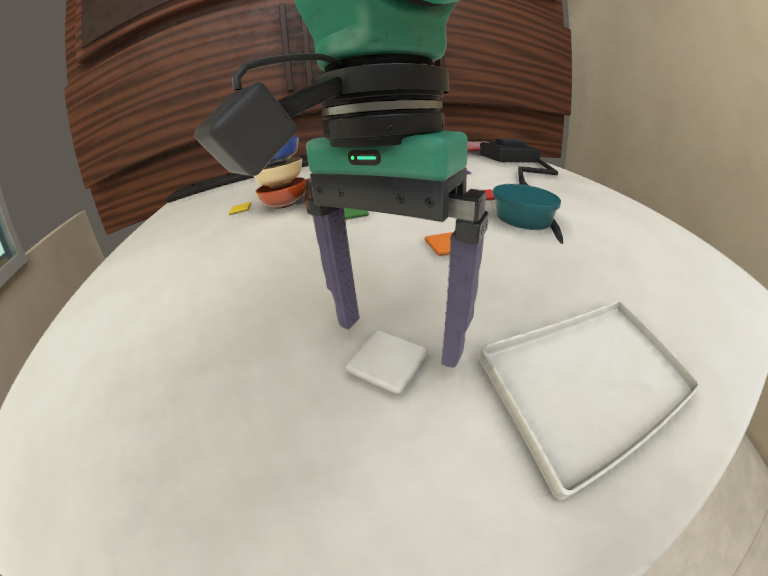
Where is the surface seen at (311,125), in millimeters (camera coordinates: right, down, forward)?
(-299, -670, 1052)

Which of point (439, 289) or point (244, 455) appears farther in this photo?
point (439, 289)

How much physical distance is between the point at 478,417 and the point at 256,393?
0.17 m

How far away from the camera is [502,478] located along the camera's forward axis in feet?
0.46

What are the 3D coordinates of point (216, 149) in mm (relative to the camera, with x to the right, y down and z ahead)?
(-54, -44, 76)

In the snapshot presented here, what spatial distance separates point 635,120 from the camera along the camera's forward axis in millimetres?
933

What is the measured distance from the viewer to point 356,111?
109 mm

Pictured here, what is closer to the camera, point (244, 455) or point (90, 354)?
point (244, 455)

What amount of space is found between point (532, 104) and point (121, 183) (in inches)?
78.95

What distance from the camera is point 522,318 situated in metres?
0.25

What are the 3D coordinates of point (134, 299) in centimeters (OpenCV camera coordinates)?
(-38.1, 1.8, 33.2)

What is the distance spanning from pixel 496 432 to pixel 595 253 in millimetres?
324

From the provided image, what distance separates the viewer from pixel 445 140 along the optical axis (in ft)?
0.36

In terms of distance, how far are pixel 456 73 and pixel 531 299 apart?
1177 millimetres

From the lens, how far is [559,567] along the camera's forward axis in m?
0.09

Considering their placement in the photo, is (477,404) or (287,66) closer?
(477,404)

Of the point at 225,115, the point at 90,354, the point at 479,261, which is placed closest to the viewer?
the point at 225,115

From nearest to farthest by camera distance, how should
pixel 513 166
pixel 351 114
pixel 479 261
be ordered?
pixel 351 114, pixel 479 261, pixel 513 166

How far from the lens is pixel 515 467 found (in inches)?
5.69

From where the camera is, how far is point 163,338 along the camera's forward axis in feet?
0.85

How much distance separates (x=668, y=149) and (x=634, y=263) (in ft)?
4.20

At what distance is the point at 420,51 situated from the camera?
0.318 ft

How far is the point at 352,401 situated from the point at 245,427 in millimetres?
83
